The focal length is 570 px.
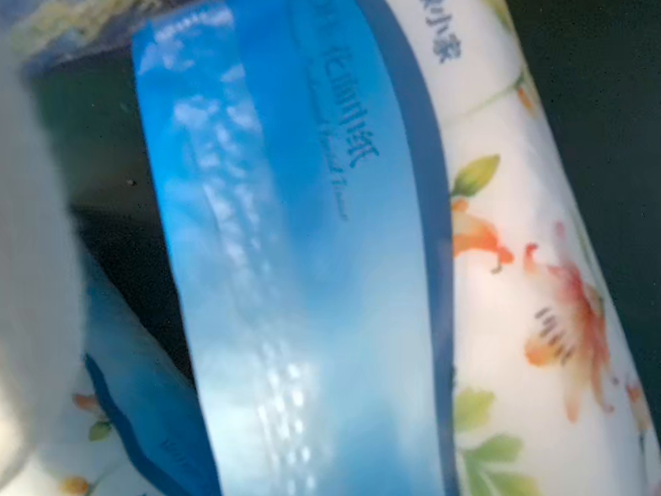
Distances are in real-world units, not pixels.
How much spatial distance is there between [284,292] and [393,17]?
4.5cm

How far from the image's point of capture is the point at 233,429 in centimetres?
8.9

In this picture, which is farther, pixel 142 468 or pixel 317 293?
pixel 142 468

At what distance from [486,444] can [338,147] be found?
0.05 metres

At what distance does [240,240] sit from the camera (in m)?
0.09

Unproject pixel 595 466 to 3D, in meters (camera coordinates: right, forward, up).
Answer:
(0.038, 0.075, -0.029)

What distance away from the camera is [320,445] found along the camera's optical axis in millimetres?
85

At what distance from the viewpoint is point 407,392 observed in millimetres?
81

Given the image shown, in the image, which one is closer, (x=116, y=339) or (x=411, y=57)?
(x=411, y=57)

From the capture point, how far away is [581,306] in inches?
3.09

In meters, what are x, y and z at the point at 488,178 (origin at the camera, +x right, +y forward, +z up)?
(0.025, 0.084, 0.010)

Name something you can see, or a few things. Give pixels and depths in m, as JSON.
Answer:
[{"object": "tissue pack", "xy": [351, 294], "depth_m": 0.086}]

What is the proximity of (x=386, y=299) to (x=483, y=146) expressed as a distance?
0.086 feet

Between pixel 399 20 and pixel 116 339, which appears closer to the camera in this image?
pixel 399 20

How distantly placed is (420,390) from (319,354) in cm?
1.6

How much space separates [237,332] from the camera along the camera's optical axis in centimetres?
9.0

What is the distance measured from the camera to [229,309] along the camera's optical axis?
0.298 feet

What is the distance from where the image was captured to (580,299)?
7.9cm
